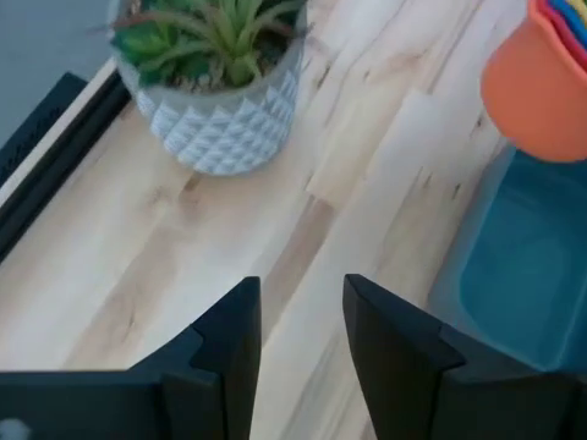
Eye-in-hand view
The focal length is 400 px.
Operator: Need to know: does aligning with the orange cup seen at (564, 120) require a leftward move of the jaws? Yes or no?
Robot: no
Operator: Work out how far left or right the plant pot seen at (221, 130) is from the claw. Answer in metres.
Robot: left by 0.041
Operator: Looking through the gripper camera, what's the vertical distance between the gripper's aim line and the plant pot seen at (221, 130) in metres?
Robot: up by 0.023
Operator: If the end effector travels 0.4 m straight along where it's pointed, does it stop short of the plant pot seen at (221, 130)? Yes or no?
Robot: no
